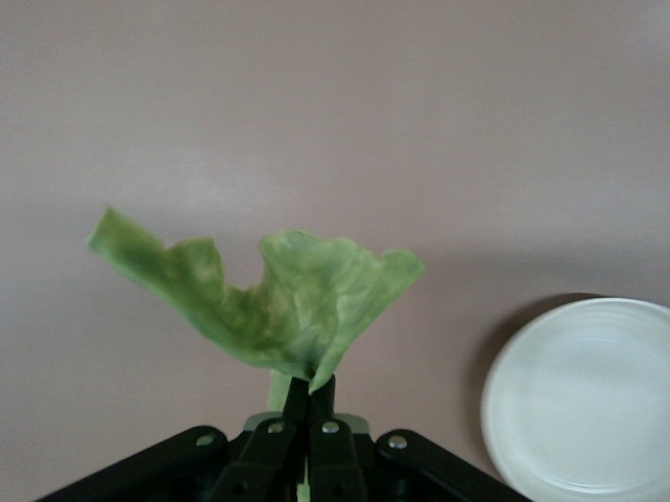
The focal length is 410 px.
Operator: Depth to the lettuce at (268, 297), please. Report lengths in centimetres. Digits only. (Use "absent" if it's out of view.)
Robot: 16.0
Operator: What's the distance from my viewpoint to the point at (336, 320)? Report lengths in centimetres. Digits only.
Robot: 15.4
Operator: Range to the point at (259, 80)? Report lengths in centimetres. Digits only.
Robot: 36.5
